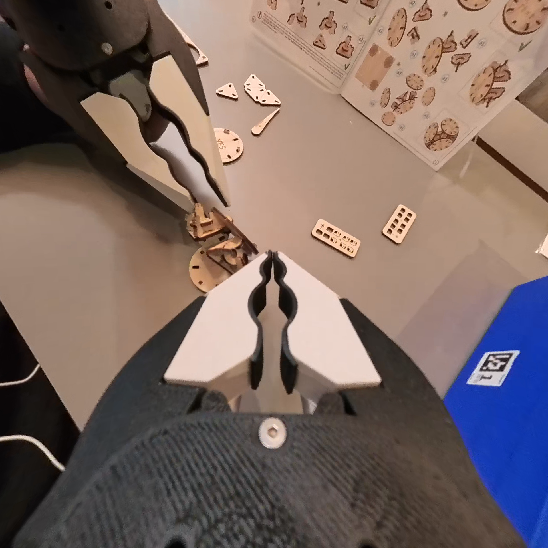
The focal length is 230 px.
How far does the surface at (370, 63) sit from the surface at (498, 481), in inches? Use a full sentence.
The distance from the surface at (498, 481) to the surface at (370, 63) is 16.9 in.
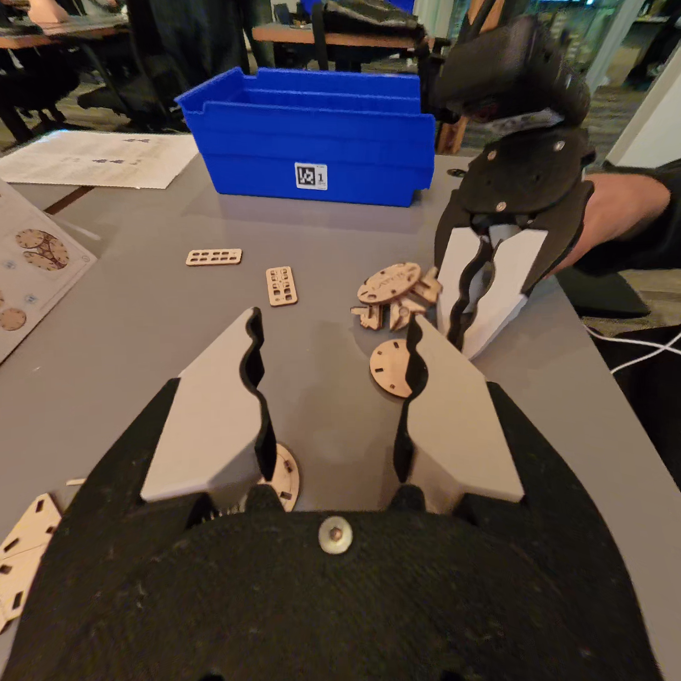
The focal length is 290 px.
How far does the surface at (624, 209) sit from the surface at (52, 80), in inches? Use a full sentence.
The distance from the surface at (52, 80) to the surface at (624, 209) is 115.4 in.
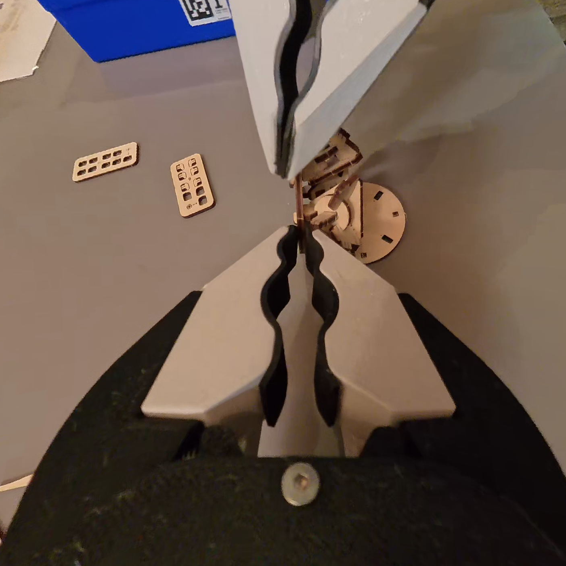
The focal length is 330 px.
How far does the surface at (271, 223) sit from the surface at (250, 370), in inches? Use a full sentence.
The distance from the surface at (250, 370) to the surface at (271, 223) is 5.9 in.
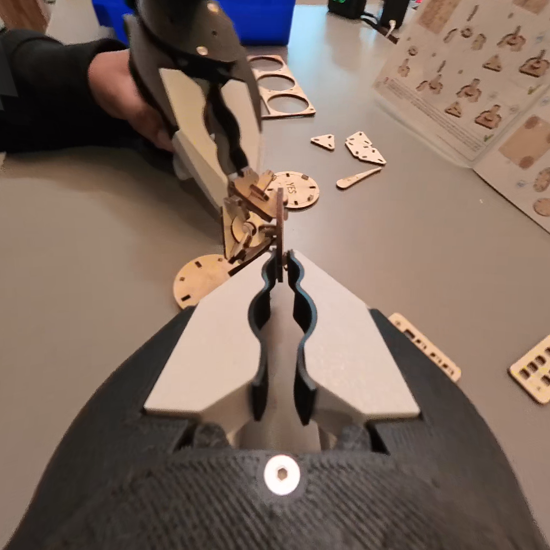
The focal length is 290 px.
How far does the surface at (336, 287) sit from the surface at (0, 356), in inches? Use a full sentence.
The distance from the surface at (0, 356) to the surface at (336, 287) is 7.9 in.
